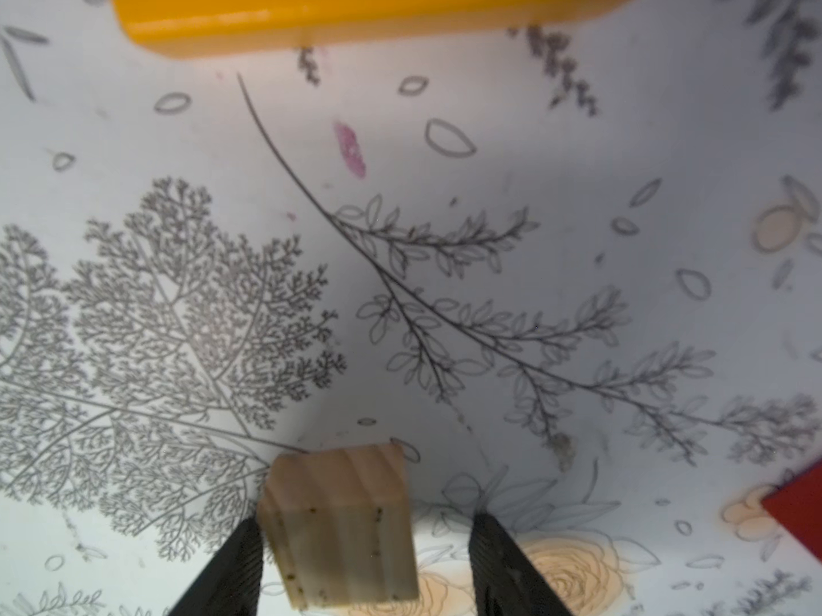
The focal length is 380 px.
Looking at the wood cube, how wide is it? About 3.1 cm across.
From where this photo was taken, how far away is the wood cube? Roughly 7.9 cm from the viewpoint.
